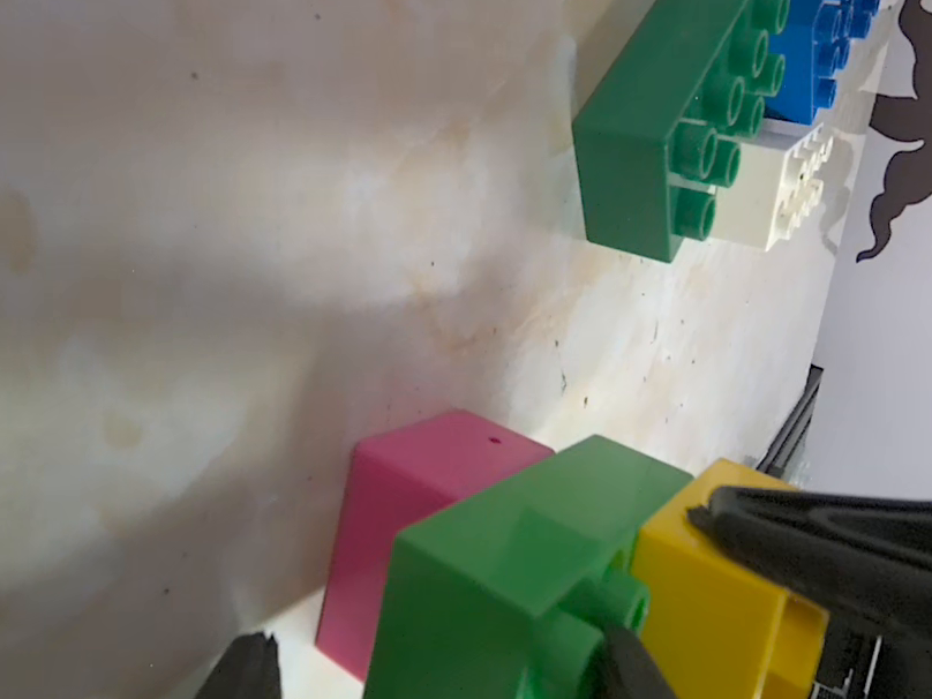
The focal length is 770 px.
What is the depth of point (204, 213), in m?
0.078
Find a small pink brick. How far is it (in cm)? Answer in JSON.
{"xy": [425, 465], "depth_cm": 11.0}
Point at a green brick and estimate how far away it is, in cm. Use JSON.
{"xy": [509, 580], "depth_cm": 8.5}
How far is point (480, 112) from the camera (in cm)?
11.8
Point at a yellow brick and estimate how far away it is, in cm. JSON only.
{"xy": [731, 633], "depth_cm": 9.5}
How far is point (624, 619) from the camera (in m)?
0.092
